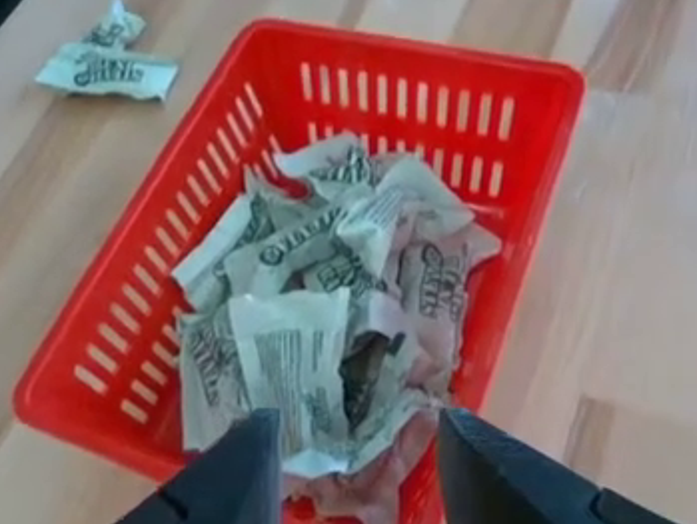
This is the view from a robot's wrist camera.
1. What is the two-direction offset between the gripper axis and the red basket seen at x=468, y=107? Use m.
Right: 0.039 metres, up: 0.050 metres
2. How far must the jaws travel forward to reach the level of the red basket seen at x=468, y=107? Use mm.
Around 127 millimetres
